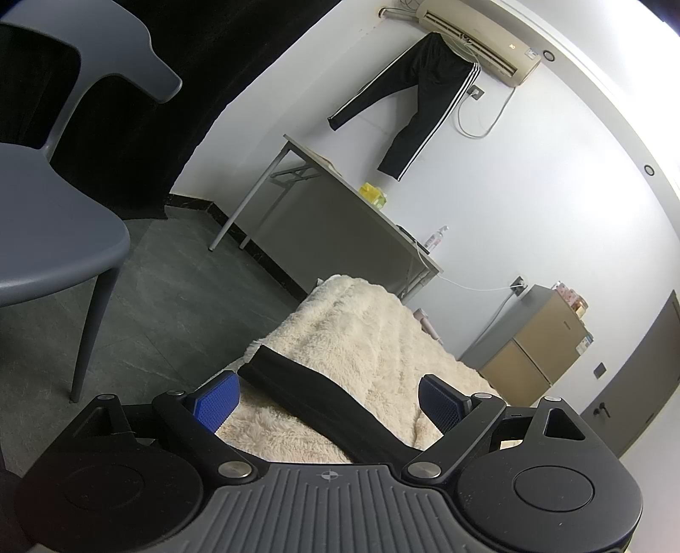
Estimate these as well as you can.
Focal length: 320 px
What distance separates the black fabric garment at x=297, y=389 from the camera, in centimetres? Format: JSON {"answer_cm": 32.4}
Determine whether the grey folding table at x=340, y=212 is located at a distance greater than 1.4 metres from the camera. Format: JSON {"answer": true}
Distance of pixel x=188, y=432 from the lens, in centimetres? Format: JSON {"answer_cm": 7.3}
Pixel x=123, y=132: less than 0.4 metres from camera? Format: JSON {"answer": false}
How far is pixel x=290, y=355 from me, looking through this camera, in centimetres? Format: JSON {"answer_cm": 40.9}
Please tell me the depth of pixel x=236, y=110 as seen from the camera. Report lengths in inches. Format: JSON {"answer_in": 60.5}
